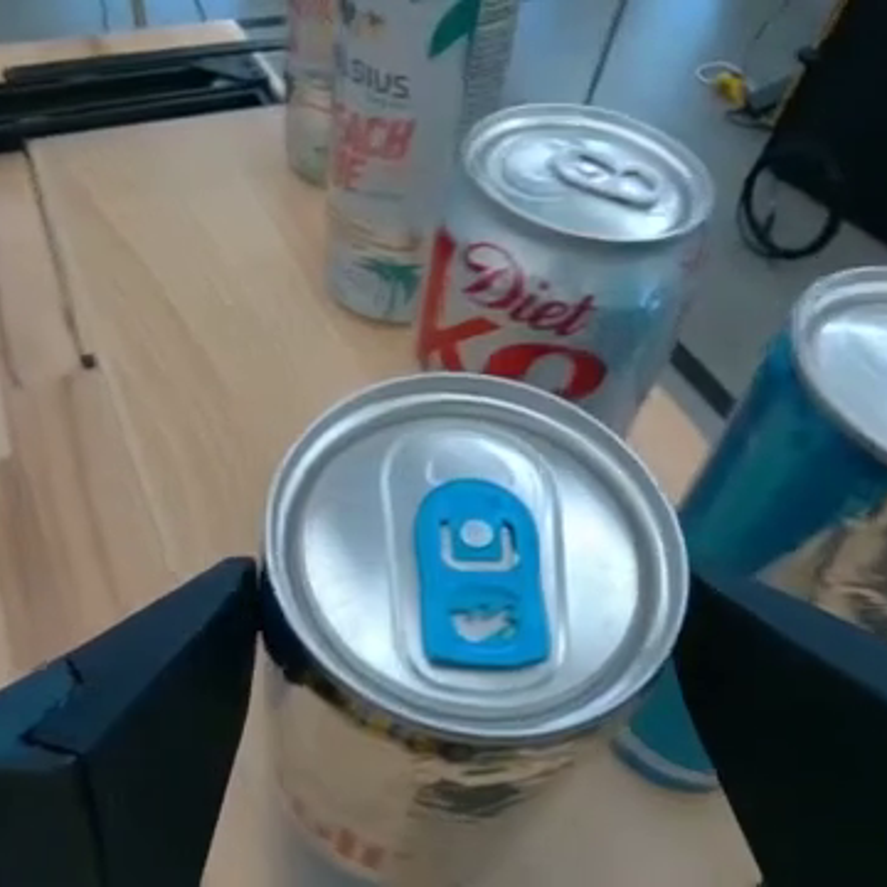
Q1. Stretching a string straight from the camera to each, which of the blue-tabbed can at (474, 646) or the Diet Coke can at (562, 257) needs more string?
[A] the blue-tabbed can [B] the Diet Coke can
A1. B

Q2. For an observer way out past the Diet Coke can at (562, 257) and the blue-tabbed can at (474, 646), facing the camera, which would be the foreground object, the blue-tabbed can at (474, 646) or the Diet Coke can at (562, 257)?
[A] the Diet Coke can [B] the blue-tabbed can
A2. A

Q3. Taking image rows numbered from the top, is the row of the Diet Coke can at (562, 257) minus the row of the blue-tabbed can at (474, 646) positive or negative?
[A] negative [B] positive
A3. A

